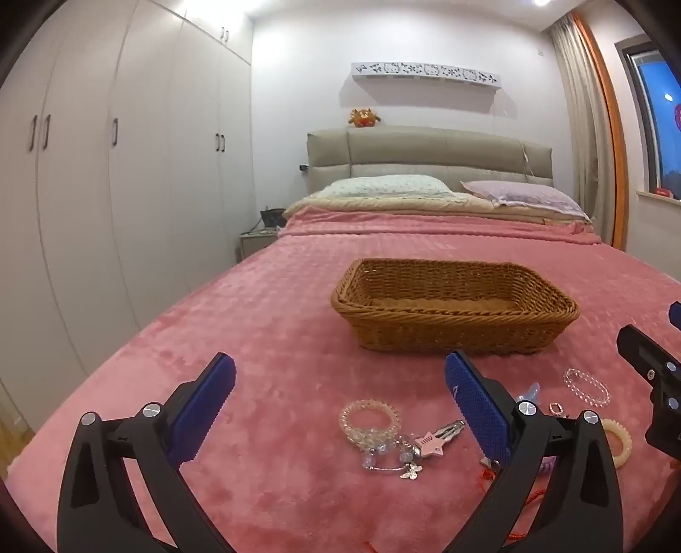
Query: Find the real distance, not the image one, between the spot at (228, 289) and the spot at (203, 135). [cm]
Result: roughly 132.3 centimetres
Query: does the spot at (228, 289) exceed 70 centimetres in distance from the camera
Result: no
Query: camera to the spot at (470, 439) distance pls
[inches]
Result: roughly 6.2 inches
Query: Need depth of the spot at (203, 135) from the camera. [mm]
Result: roughly 1241 millimetres
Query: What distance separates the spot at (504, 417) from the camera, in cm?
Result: roughly 6.1 centimetres
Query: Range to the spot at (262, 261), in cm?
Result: roughly 66.1 centimetres
